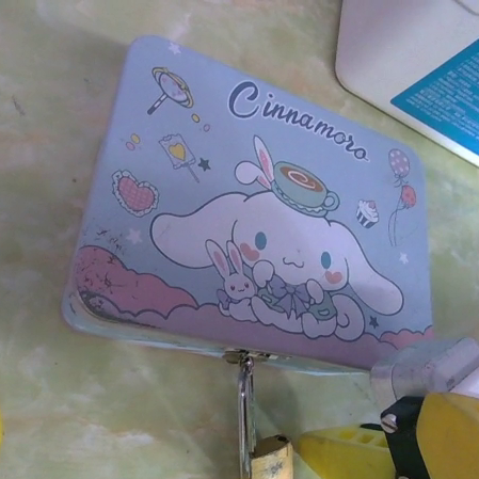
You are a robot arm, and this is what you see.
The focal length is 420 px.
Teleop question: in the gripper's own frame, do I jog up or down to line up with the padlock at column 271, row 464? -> Down.
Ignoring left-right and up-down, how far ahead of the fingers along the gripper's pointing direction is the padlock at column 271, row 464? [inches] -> 2.7in.
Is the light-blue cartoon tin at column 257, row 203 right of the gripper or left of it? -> Right.
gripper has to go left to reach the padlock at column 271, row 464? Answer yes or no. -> No.
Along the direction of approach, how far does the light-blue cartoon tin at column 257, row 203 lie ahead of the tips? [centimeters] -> 10.4cm.
